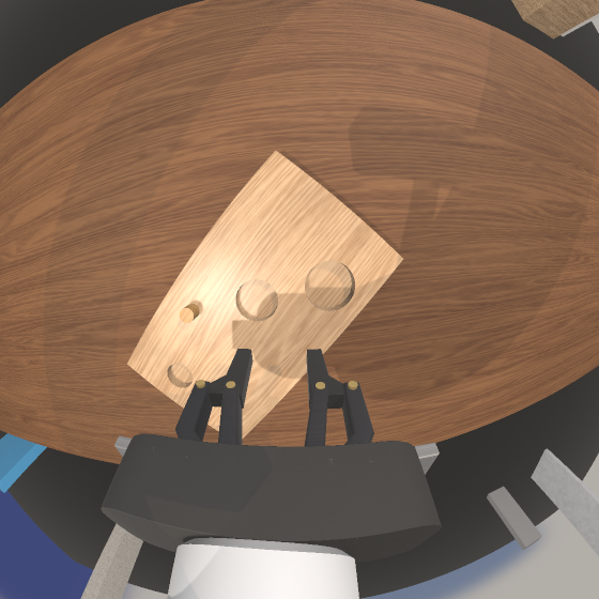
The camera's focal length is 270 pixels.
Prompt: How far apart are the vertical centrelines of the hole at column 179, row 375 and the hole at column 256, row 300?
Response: around 0.090 m

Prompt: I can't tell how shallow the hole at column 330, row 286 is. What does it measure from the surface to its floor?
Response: around 0.011 m

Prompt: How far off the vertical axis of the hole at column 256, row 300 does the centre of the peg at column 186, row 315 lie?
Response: around 0.048 m

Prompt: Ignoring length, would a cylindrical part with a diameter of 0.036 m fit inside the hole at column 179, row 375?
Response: no

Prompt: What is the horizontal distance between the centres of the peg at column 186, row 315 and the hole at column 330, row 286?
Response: around 0.101 m

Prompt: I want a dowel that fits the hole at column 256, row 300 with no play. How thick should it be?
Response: around 0.030 m

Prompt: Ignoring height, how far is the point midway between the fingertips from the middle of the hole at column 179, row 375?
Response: around 0.091 m

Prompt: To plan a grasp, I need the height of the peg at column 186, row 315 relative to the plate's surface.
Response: around 0.014 m

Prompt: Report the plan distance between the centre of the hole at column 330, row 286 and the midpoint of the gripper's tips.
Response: around 0.048 m

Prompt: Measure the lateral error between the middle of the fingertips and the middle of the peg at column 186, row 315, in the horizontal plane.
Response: around 0.066 m

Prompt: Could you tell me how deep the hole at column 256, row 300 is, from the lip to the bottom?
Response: around 0.007 m

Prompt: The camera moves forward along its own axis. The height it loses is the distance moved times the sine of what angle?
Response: around 78°

